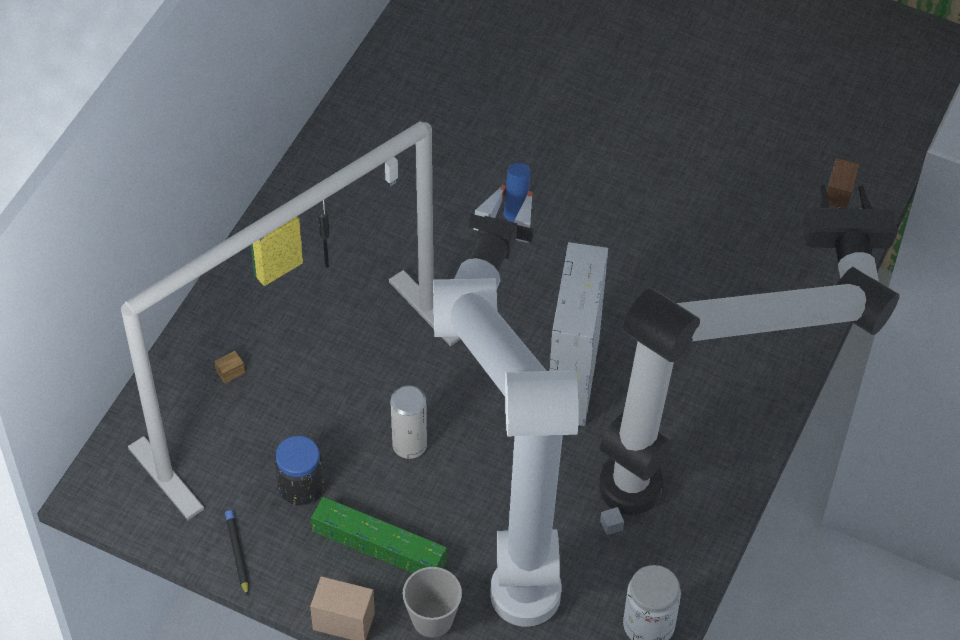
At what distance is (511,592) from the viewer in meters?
3.212

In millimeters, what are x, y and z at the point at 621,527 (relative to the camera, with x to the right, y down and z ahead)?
(212, 312, 3321)

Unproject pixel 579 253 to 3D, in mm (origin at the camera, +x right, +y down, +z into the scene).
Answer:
(149, -100, 3314)

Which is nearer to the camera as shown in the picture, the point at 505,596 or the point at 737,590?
the point at 505,596

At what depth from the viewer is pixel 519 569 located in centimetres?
313.1

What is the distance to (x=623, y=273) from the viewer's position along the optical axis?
359.7 centimetres

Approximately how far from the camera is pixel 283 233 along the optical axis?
10.212ft

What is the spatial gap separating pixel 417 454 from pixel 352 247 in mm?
416

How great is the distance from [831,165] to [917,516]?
71.4 cm

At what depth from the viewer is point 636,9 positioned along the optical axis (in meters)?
3.921

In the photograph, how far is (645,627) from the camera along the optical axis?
10.392ft

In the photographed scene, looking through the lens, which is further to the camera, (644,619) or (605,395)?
(605,395)

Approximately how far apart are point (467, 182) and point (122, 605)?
0.950m

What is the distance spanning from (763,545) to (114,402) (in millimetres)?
1352

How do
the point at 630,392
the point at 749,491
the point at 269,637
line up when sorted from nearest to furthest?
the point at 630,392
the point at 749,491
the point at 269,637

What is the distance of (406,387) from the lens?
130.34 inches

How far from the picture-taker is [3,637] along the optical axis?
4046 millimetres
